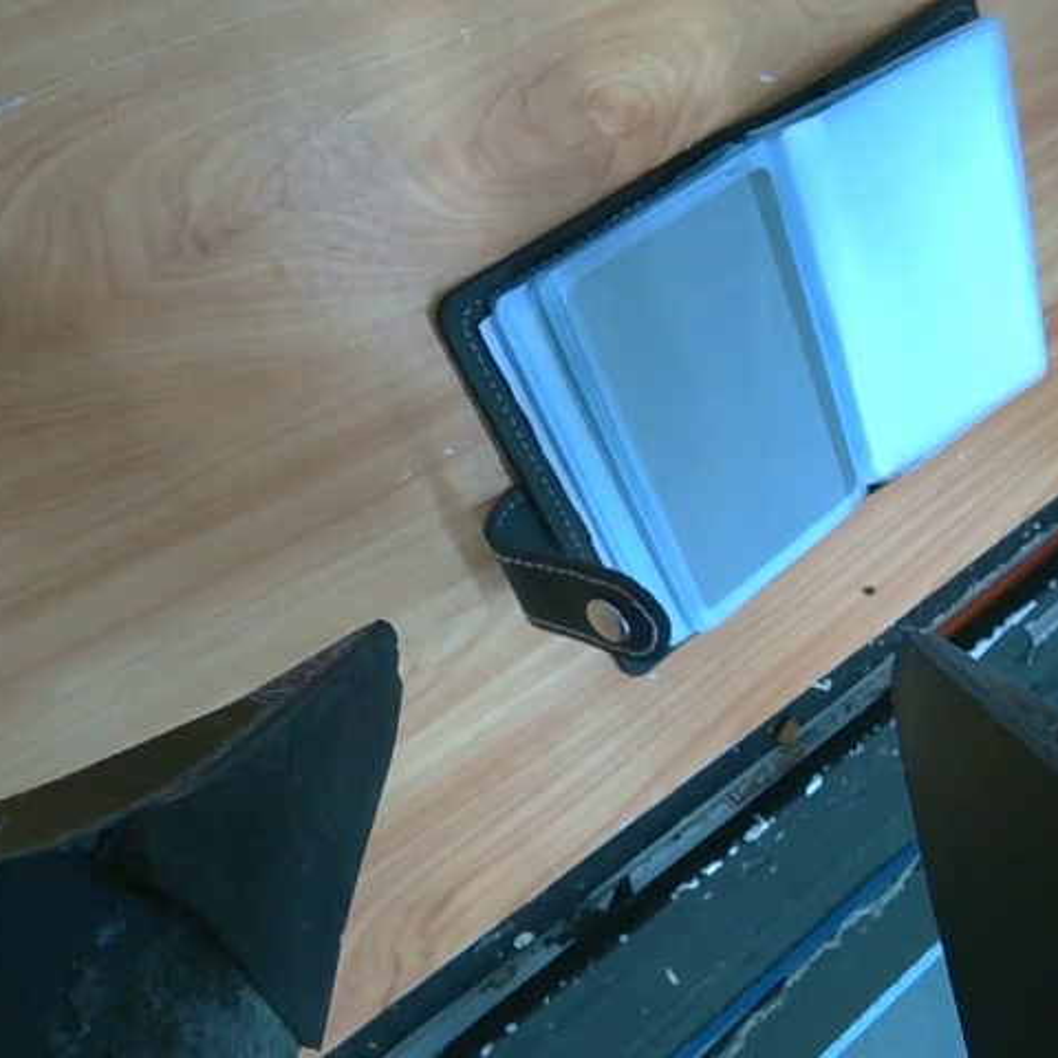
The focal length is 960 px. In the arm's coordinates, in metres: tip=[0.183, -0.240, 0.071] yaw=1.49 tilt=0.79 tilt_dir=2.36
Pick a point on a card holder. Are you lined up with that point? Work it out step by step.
Card holder: at (587, 605)
Spot straight below the gripper: (513, 563)
Error right in the picture ≈ 0.010 m
Error up in the picture ≈ -0.006 m
Picture right, in the arm's axes = (cos(yaw), sin(yaw)) = (cos(1.49), sin(1.49)) = (0.081, 0.997)
Picture up, in the arm's axes = (-sin(yaw), cos(yaw)) = (-0.997, 0.081)
Move = error right * picture right + error up * picture up = 0.010 * (0.081, 0.997) + (-0.006) * (-0.997, 0.081) = (0.007, 0.009) m
New position = tip + move = (0.183, -0.240) + (0.007, 0.009) = (0.190, -0.231) m
Length of the move = sqrt(0.007^2 + 0.009^2) = 0.011 m
Lined up (within 0.02 m)? 0.011 < 0.02, so yes
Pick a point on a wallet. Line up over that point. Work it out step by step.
Wallet: at (743, 342)
Spot straight below the gripper: (513, 563)
Error right in the picture ≈ 0.060 m
Error up in the picture ≈ 0.039 m
Picture right, in the arm's axes = (cos(yaw), sin(yaw)) = (cos(1.49), sin(1.49)) = (0.081, 0.997)
Picture up, in the arm's axes = (-sin(yaw), cos(yaw)) = (-0.997, 0.081)
Move = error right * picture right + error up * picture up = 0.060 * (0.081, 0.997) + 0.039 * (-0.997, 0.081) = (-0.034, 0.063) m
New position = tip + move = (0.183, -0.240) + (-0.034, 0.063) = (0.149, -0.177) m
Length of the move = sqrt((-0.034)^2 + 0.063^2) = 0.072 m
Lined up before the move (within 0.02 m)? 0.072 >= 0.02, so no
